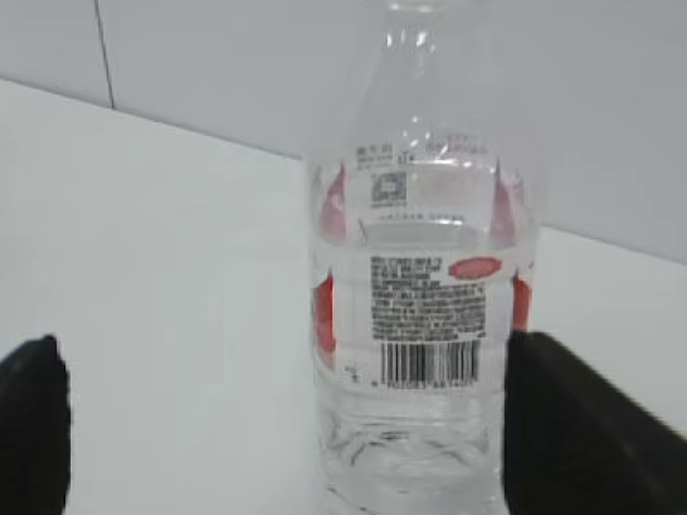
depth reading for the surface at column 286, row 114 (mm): 497
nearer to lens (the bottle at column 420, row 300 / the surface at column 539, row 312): bottle at column 420, row 300
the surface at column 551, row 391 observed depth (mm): 102
